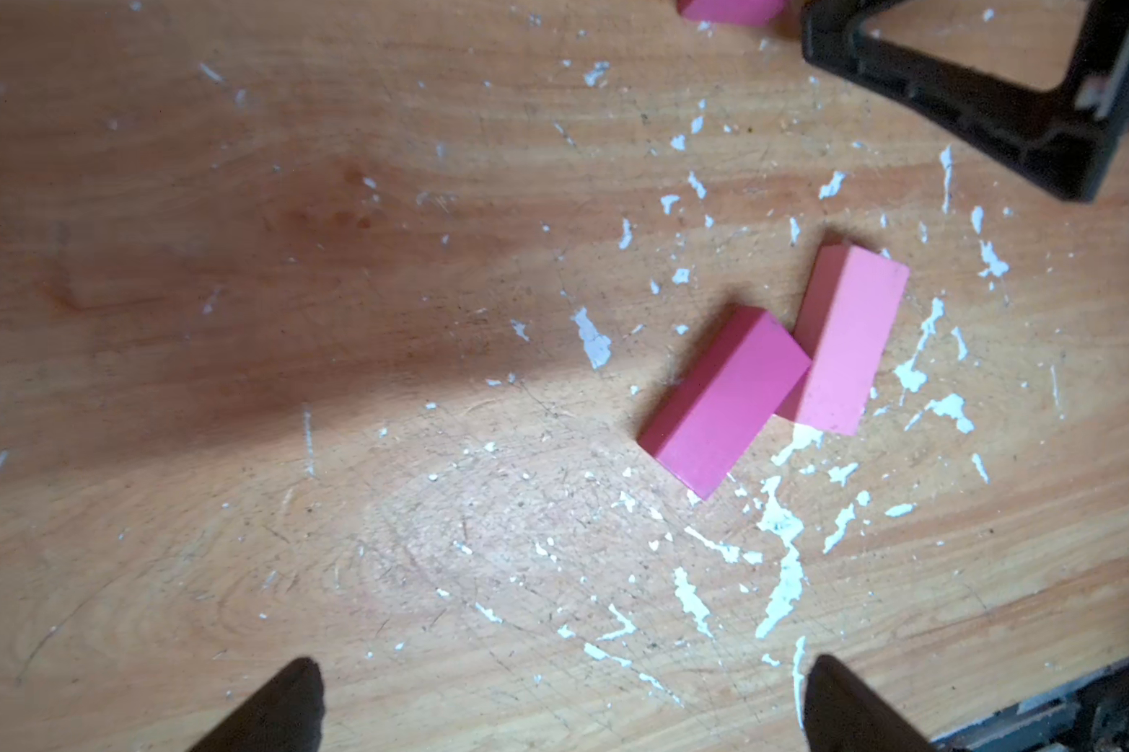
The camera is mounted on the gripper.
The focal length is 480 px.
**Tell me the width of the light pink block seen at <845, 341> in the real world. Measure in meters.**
0.033

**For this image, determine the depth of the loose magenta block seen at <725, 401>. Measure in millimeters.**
164

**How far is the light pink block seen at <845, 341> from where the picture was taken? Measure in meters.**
0.171

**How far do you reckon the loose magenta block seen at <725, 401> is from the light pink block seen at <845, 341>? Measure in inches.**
1.9

